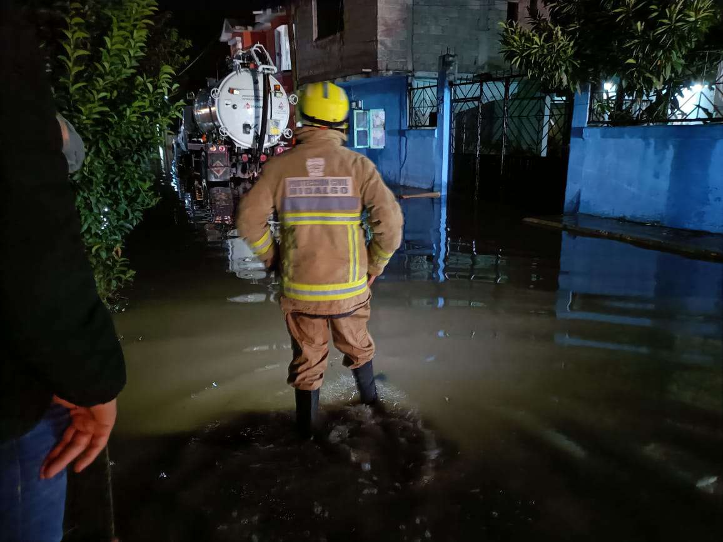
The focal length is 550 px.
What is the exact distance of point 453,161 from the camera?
56.2 ft

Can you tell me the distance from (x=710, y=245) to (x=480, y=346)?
217 inches

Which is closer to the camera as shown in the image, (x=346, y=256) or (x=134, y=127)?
(x=346, y=256)

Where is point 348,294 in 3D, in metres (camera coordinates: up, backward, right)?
(-0.14, -3.23, -0.08)

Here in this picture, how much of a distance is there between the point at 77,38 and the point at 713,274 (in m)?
7.46

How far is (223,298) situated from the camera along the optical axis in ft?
20.7

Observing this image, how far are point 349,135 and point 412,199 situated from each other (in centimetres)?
720

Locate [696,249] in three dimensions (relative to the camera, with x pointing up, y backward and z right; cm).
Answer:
(31, -810, 495)

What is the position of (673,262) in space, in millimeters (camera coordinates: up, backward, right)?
(124, -7750, 4417)

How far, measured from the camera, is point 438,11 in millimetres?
17719

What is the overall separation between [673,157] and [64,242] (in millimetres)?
10602

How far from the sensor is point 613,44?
31.3 feet

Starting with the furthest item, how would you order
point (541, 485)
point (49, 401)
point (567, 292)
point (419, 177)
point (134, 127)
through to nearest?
1. point (419, 177)
2. point (567, 292)
3. point (134, 127)
4. point (541, 485)
5. point (49, 401)

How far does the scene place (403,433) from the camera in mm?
3529

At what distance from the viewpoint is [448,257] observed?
27.0 ft

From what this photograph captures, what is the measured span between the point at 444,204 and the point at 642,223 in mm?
5116

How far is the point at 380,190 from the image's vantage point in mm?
3129

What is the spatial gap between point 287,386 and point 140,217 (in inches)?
83.0

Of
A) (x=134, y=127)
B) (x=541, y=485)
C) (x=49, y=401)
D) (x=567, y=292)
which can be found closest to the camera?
(x=49, y=401)

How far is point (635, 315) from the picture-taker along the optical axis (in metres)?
5.60

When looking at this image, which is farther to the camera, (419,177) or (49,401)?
(419,177)

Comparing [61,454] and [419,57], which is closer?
[61,454]

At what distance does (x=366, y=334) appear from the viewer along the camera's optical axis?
3508 millimetres
